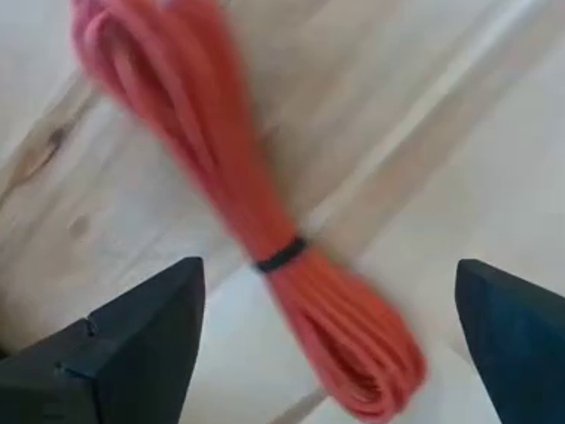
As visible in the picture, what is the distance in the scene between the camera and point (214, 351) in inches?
6.58

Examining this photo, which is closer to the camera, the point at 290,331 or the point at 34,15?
the point at 34,15

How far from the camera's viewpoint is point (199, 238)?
0.514 feet

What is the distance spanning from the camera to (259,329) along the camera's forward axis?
0.165 meters

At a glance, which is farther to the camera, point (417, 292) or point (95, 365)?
point (417, 292)

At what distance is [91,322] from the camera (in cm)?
7.3

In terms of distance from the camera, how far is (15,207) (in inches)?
6.11

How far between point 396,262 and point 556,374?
0.087m

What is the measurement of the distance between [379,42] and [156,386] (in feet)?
0.363

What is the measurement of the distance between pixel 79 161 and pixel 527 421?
0.136 metres

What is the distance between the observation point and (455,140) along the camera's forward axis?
14.7 centimetres

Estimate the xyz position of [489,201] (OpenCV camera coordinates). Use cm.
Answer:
(6.5, -0.3, 15.1)

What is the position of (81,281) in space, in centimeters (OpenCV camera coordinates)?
(-6.8, 2.3, 16.2)

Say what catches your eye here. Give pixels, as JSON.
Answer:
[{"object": "dark tie", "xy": [281, 258]}]

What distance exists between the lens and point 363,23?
138mm

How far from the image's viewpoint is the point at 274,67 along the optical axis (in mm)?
142
